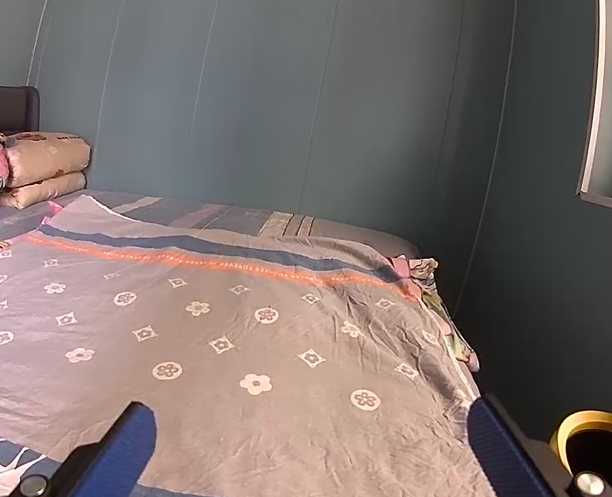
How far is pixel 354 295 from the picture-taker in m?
0.846

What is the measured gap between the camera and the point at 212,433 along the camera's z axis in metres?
0.422

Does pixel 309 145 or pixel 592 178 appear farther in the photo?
pixel 309 145

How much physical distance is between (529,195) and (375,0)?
1170mm

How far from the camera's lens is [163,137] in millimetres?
1906

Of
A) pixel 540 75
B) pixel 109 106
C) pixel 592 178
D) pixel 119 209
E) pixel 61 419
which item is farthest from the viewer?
pixel 109 106

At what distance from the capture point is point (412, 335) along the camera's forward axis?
2.275 feet

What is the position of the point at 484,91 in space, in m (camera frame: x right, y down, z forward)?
(0.850, -0.783, 1.646)

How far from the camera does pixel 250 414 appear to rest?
470 mm

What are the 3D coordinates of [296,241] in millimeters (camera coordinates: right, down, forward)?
(-27, -19, 1113)

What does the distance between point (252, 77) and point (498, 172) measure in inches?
49.44

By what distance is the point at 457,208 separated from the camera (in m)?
1.796

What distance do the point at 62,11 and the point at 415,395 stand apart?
9.062ft

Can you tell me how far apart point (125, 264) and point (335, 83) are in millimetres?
1331

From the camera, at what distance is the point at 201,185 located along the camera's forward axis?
194.0cm

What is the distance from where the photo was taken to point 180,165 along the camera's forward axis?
6.328 ft

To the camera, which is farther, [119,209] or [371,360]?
[119,209]

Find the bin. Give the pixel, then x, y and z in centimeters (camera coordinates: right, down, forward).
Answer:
[574, 425], at (36.9, 22.8, 39.7)
